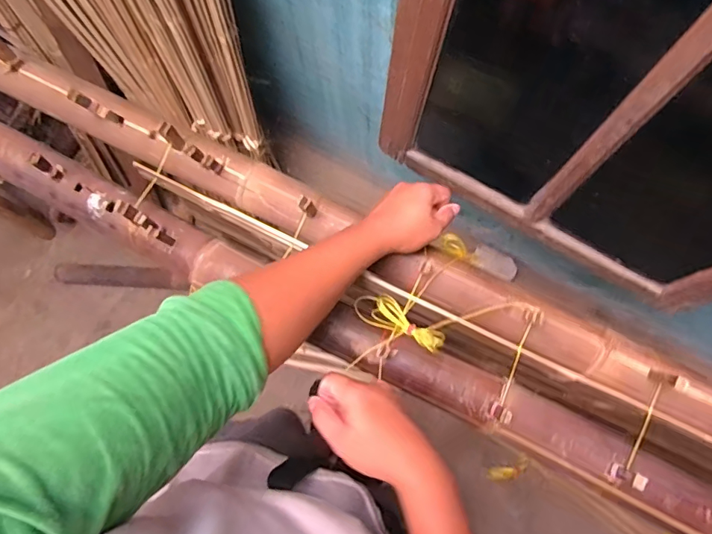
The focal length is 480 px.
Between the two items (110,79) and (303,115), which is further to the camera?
(303,115)

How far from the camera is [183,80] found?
3.260 feet

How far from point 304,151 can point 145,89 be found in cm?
53.0

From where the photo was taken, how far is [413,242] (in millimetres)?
557

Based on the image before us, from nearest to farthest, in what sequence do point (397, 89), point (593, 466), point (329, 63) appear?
point (593, 466) → point (397, 89) → point (329, 63)

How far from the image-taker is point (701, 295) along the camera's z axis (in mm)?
709

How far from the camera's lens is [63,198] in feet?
2.22

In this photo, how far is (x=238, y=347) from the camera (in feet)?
1.22

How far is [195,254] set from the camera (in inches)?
24.46

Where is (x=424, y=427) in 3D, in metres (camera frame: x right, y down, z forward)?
(0.200, 0.471, 1.401)

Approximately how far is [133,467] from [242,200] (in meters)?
0.42

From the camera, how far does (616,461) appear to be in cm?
55.5

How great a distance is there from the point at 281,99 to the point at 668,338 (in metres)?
1.29

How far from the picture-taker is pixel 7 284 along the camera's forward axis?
4.939ft

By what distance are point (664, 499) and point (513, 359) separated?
0.741 ft

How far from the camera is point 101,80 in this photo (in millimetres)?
1174

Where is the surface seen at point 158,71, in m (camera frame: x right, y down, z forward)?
(-0.413, -0.410, 1.003)

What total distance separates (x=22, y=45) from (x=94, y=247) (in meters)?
0.62

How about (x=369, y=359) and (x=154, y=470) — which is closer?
(x=154, y=470)

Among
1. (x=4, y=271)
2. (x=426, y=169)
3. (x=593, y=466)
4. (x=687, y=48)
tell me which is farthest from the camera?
(x=4, y=271)

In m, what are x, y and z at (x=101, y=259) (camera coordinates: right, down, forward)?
(-0.819, -0.025, 1.539)

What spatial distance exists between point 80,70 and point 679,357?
1.75 m

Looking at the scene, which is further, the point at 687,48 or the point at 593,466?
the point at 593,466
